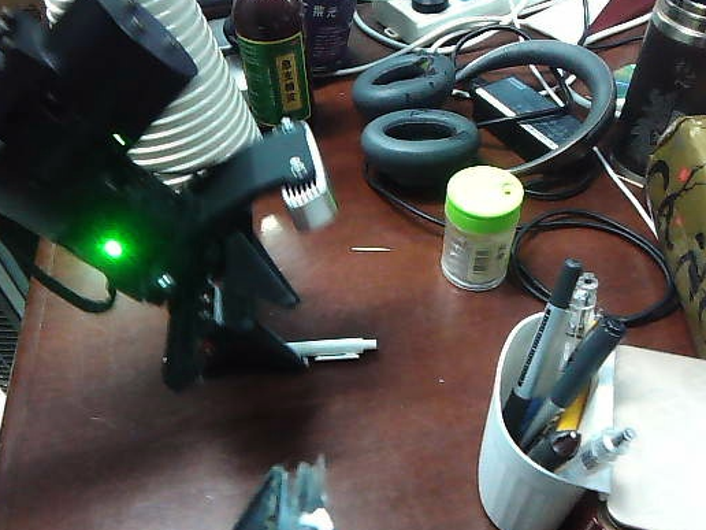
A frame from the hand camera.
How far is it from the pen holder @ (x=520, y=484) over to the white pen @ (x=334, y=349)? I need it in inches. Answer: 6.5 inches
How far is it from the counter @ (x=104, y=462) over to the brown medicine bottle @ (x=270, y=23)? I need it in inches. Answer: 13.8 inches
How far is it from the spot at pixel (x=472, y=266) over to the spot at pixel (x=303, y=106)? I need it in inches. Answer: 9.2 inches
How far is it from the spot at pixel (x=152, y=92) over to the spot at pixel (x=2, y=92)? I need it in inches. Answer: 2.3 inches
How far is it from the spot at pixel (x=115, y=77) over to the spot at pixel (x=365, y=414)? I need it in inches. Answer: 9.8 inches
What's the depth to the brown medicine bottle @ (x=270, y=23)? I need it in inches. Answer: 19.9 inches
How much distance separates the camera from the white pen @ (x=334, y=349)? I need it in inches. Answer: 16.7 inches
